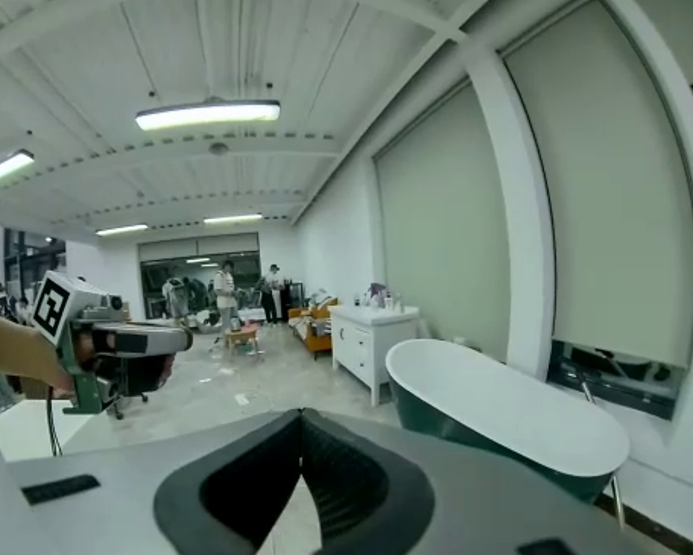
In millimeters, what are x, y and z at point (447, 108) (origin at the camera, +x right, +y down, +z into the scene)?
(876, -1392, 1672)

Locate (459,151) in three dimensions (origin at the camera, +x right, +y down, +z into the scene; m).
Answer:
(0.908, -0.986, 1.665)

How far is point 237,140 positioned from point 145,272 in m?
3.798

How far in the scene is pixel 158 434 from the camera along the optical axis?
47.13 inches

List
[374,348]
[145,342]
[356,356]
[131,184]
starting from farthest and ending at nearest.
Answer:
[131,184], [356,356], [374,348], [145,342]

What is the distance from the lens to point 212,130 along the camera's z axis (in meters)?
2.057

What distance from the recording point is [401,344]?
1461mm

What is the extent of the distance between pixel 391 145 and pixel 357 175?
0.586 m

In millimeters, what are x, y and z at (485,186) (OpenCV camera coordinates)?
(996, -648, 1517)

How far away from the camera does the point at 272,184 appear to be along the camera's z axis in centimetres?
399.3

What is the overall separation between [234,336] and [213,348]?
1.079m

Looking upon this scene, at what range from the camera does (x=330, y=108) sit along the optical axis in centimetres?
216.3

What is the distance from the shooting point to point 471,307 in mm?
1701

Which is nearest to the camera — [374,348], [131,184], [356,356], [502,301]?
[502,301]

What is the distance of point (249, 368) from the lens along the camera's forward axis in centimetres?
272.0

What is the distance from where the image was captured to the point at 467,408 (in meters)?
1.188

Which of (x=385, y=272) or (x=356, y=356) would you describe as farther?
(x=385, y=272)

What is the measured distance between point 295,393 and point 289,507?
130.5 centimetres

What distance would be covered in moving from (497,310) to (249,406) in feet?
7.143

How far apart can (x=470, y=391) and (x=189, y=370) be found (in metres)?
3.238

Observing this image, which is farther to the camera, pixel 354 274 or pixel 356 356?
pixel 354 274

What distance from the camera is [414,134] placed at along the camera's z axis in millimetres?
2085

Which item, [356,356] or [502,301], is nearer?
[502,301]
